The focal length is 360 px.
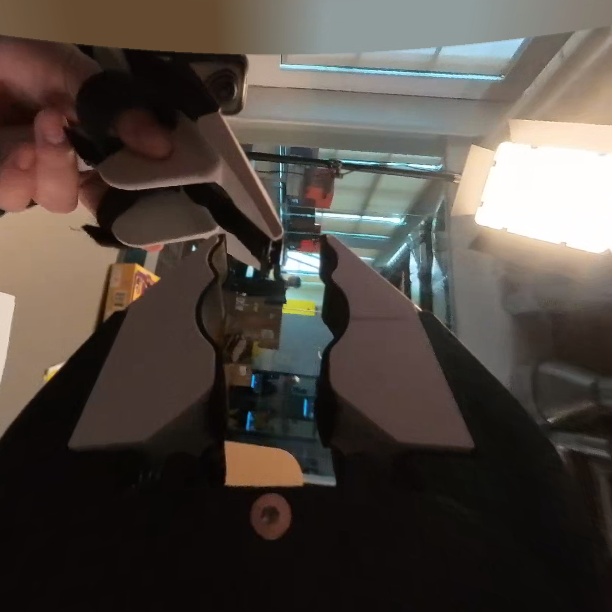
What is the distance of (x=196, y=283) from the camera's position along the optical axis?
10.2 cm

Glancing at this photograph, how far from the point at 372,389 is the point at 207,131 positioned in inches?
4.98

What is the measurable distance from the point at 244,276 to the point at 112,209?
4343mm

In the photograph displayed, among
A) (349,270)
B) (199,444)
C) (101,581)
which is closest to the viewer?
(101,581)

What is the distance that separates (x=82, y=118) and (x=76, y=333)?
0.488 m

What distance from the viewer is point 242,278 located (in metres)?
4.417

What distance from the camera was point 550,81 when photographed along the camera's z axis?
2.492 m

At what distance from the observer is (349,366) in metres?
0.080

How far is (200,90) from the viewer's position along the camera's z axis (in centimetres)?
14.2

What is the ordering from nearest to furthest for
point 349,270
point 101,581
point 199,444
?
point 101,581 < point 199,444 < point 349,270

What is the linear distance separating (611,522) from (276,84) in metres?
4.139

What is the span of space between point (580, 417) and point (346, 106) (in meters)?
3.041

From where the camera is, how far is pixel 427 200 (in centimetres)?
496.0

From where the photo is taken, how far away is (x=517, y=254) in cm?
92.5

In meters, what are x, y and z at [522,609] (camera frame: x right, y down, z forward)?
(0.025, 0.035, 0.048)

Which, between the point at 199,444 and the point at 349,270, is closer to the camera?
the point at 199,444

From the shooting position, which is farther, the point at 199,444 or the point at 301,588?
the point at 199,444

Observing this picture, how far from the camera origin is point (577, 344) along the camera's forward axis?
9.718 feet

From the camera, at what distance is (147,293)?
0.318ft

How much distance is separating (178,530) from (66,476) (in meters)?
0.023

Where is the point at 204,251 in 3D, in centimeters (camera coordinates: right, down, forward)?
(-3.5, -1.9, 11.7)

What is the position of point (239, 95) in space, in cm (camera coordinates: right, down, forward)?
(-5.0, -15.7, 24.4)

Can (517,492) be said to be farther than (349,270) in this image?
No
